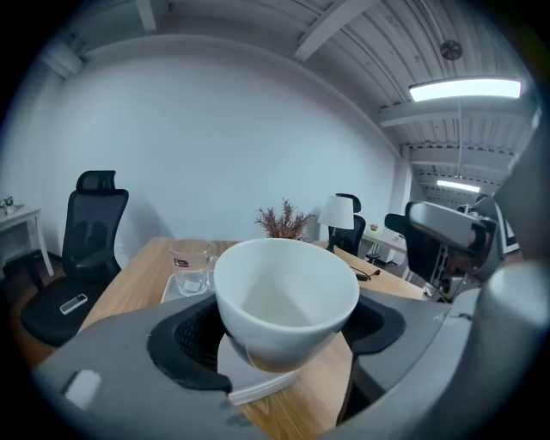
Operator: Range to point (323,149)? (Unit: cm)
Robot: about 133.1 centimeters
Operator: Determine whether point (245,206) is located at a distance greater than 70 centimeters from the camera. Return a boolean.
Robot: true
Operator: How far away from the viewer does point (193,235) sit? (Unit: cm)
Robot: about 104.9 centimeters
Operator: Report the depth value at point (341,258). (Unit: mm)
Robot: about 738 millimeters
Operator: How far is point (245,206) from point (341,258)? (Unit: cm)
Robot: about 89.7 centimeters
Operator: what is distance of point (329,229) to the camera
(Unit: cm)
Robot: about 144.4 centimeters
